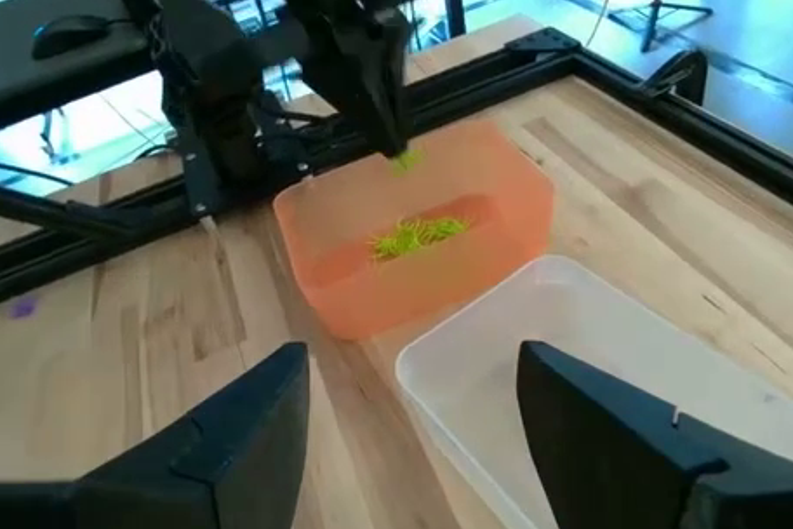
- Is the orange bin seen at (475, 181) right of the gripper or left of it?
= right
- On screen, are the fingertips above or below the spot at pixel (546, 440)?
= above
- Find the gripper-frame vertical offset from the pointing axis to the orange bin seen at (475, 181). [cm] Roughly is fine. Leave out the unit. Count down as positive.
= 5
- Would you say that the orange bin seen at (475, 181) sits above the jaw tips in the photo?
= yes
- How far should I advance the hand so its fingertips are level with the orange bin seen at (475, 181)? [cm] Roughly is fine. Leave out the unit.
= 39
